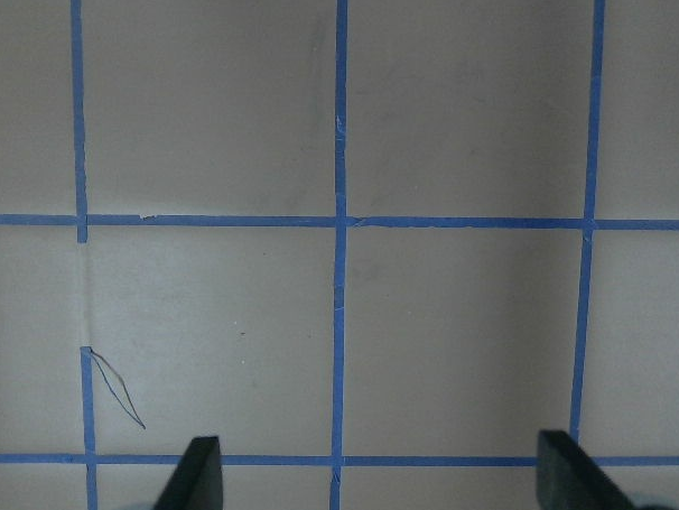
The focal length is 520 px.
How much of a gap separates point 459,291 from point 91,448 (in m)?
0.399

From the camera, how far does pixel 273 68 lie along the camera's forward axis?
0.483 metres

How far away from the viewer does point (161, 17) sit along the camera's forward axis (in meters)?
0.476

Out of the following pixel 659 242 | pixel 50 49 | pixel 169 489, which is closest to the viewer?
pixel 169 489

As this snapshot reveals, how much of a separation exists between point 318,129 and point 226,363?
0.244 metres

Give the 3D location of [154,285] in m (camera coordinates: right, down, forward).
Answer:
(-0.179, 0.029, 0.503)

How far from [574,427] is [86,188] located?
1.749ft

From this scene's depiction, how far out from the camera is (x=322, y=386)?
0.517 meters

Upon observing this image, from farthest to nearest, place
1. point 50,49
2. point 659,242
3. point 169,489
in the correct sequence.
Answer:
point 659,242 → point 50,49 → point 169,489

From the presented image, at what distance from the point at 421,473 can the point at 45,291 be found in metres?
0.413

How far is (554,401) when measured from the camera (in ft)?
1.717

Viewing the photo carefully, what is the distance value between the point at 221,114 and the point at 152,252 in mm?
146

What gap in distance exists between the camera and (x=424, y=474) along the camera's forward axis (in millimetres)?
528

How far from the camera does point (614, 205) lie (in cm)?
50.3

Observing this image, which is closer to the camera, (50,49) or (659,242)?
(50,49)

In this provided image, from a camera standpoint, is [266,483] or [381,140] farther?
[266,483]

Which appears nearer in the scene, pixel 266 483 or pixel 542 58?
pixel 542 58

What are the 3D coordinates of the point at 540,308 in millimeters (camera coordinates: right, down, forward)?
(198, 53, 513)

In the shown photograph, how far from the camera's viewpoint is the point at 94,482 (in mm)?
523

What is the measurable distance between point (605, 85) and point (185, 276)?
1.436 feet

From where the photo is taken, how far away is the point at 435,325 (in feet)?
1.682

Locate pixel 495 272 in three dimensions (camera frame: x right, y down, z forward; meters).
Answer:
(0.152, 0.017, 0.508)

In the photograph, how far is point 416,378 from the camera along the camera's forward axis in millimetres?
518
